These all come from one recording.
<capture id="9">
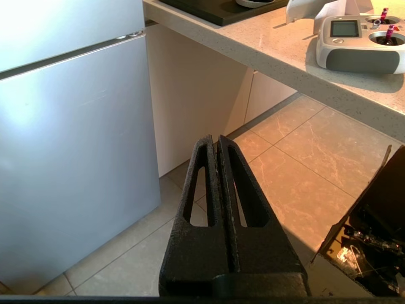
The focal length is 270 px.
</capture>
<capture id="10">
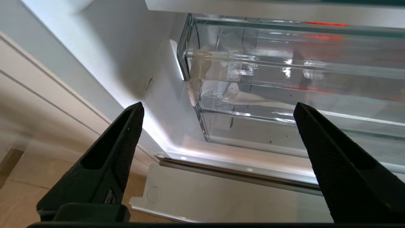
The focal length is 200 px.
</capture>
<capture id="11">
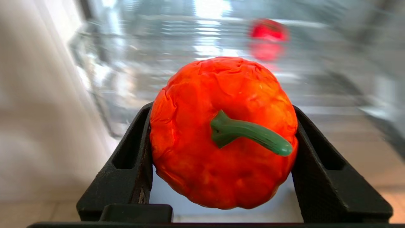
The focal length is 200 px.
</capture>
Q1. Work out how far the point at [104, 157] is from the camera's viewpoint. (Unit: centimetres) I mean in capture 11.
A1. 70.7 centimeters.

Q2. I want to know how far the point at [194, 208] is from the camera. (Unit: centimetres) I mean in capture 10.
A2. 27.3 centimeters.

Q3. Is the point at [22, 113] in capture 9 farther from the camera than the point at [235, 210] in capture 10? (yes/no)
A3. Yes.

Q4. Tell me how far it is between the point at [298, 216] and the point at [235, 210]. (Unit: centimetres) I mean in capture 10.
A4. 8.0 centimeters.

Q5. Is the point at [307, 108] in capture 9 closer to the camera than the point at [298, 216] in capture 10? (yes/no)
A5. No.

